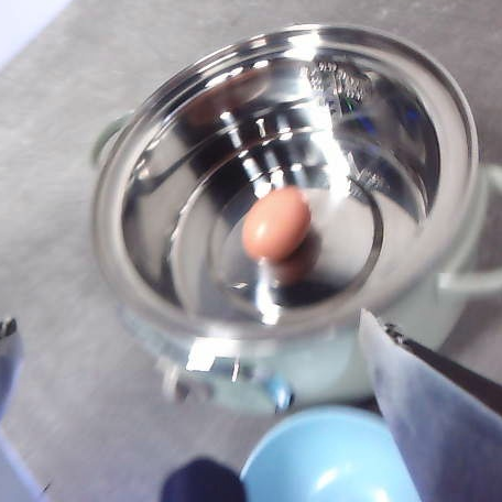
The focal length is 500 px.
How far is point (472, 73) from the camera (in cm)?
43.9
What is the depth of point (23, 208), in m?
0.58
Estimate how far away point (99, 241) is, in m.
0.32
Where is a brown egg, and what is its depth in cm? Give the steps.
Location: (276, 226)
Edges: (276, 189), (276, 261)
Size in pixels = 261 - 189 = 72 px
Physical size ~ 5.0 cm
Depth = focal length * physical size / size in pixels = 500 * 5.0 / 72 = 34.7 cm
